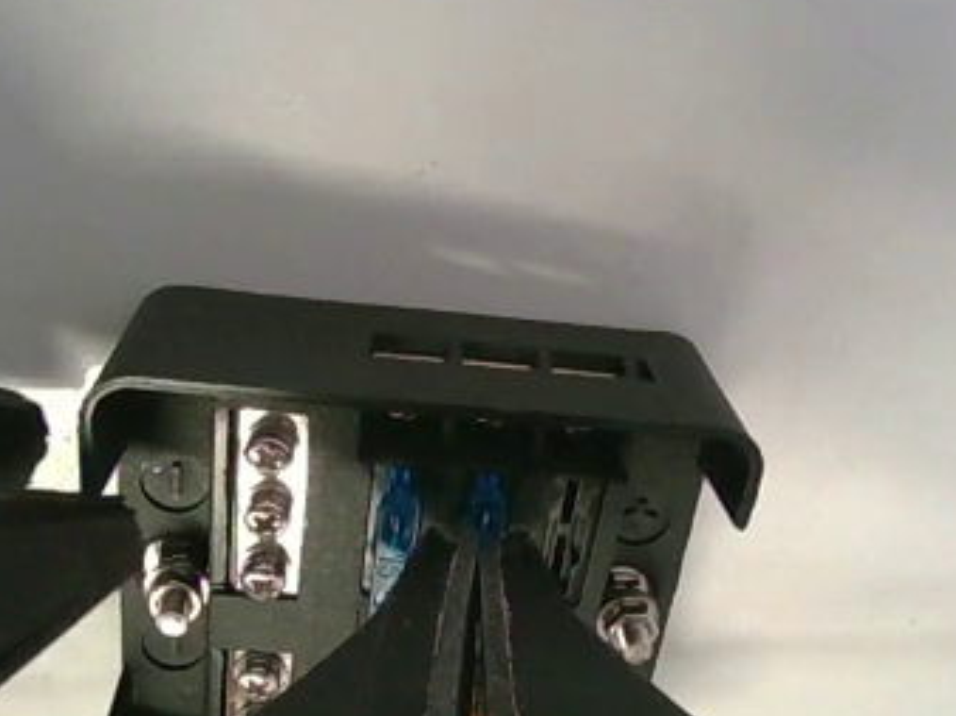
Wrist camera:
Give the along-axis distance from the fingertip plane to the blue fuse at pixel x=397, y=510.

0.9 centimetres

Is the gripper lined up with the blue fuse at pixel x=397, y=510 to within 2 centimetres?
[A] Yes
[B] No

[A]

